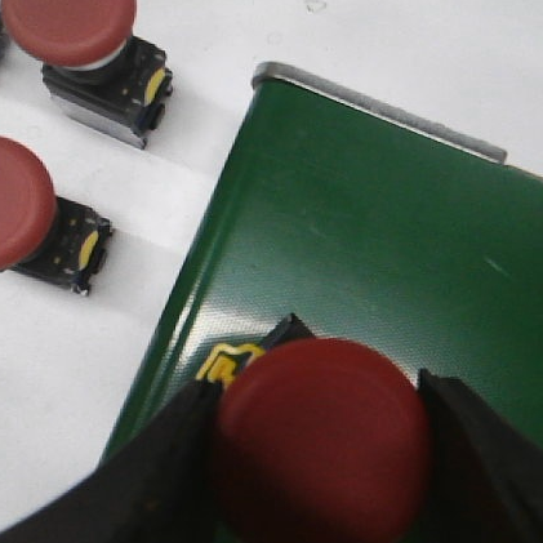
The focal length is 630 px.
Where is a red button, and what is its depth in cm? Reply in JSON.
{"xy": [320, 464], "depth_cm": 10.5}
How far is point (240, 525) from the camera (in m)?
0.10
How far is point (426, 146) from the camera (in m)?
0.19
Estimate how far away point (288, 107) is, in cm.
19.2
